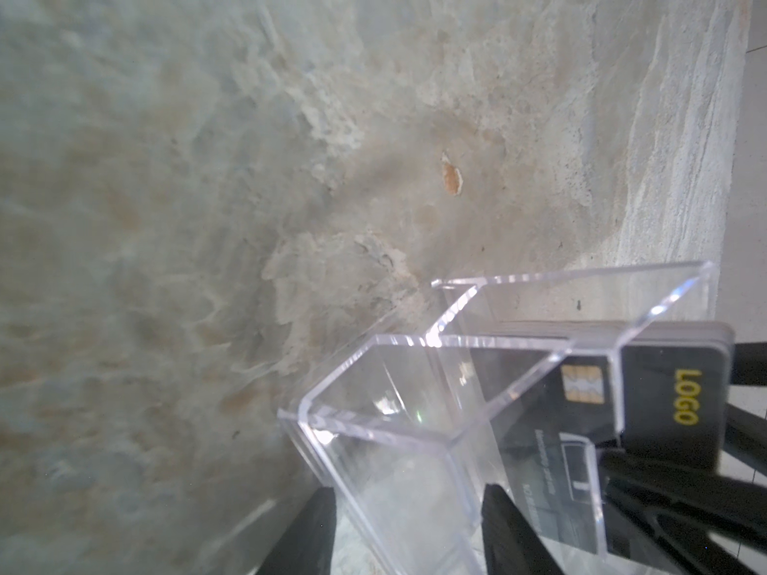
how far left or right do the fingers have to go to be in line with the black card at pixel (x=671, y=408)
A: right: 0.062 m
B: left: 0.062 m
A
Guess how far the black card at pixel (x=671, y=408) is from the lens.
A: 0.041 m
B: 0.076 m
B
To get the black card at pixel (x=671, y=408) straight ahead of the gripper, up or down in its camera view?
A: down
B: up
B
